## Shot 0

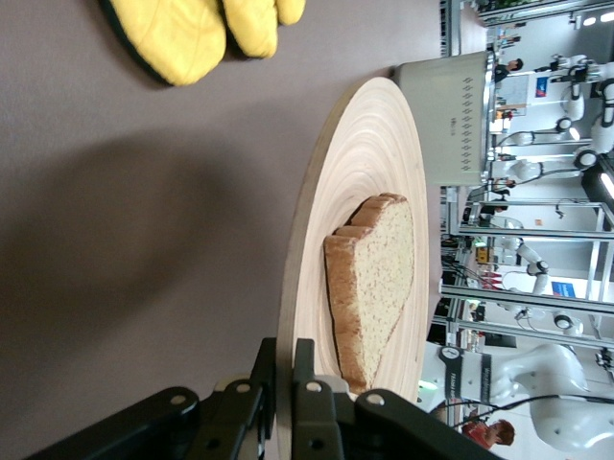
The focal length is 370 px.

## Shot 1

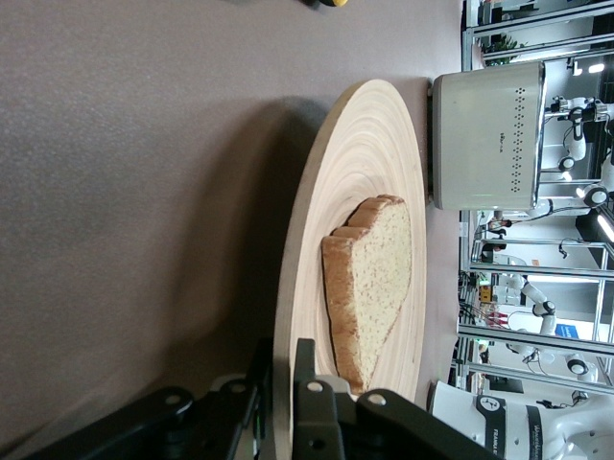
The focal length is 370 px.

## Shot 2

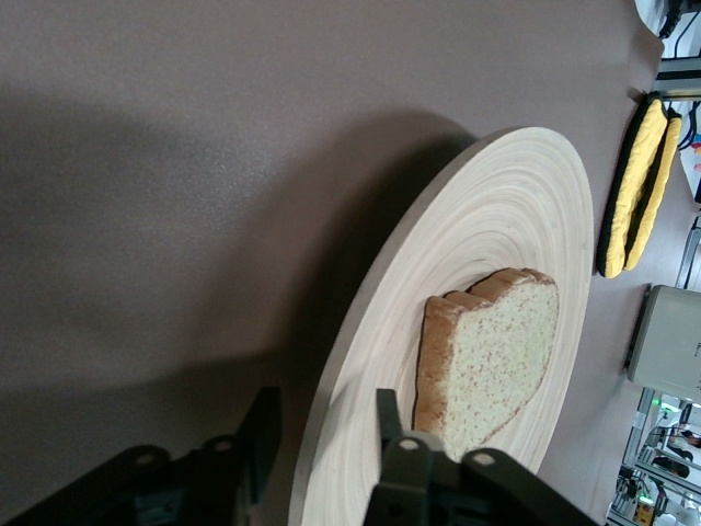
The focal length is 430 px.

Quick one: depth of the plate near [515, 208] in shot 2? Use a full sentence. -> The estimated depth of the plate near [515, 208] in shot 2 from the camera is 25.2 centimetres.
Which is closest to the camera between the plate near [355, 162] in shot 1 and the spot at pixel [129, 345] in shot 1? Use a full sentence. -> Of the plate near [355, 162] in shot 1 and the spot at pixel [129, 345] in shot 1, the camera is closer to the spot at pixel [129, 345] in shot 1.
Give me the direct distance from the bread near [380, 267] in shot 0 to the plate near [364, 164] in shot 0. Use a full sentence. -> The direct distance between the bread near [380, 267] in shot 0 and the plate near [364, 164] in shot 0 works out to 7.2 centimetres.
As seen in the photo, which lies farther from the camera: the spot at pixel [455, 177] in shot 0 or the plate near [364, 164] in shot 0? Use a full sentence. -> Comparing the plate near [364, 164] in shot 0 and the spot at pixel [455, 177] in shot 0, the more distant object is the spot at pixel [455, 177] in shot 0.
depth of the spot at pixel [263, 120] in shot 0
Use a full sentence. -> Measured from the camera, the spot at pixel [263, 120] in shot 0 is 35.6 centimetres away.
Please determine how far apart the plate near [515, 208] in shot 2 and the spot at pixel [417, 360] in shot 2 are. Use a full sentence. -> The distance from the plate near [515, 208] in shot 2 to the spot at pixel [417, 360] in shot 2 is 10.7 centimetres.
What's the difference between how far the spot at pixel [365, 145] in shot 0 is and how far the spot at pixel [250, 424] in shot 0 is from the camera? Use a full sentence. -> With the spot at pixel [250, 424] in shot 0 set to zero depth, the spot at pixel [365, 145] in shot 0 sits at 14.5 centimetres.
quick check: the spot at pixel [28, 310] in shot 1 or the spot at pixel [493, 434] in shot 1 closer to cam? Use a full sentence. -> Of the spot at pixel [28, 310] in shot 1 and the spot at pixel [493, 434] in shot 1, the shallower in depth is the spot at pixel [28, 310] in shot 1.
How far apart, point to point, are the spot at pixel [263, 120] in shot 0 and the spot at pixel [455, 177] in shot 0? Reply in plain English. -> Straight-line distance, the spot at pixel [263, 120] in shot 0 to the spot at pixel [455, 177] in shot 0: 50.2 centimetres.
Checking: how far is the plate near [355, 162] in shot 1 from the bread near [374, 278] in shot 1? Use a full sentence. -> The bread near [374, 278] in shot 1 lies at a distance from the plate near [355, 162] in shot 1 of about 7.9 centimetres.
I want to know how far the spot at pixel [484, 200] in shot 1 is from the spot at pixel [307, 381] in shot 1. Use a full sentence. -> From the spot at pixel [484, 200] in shot 1 to the spot at pixel [307, 381] in shot 1 it is 63.0 centimetres.
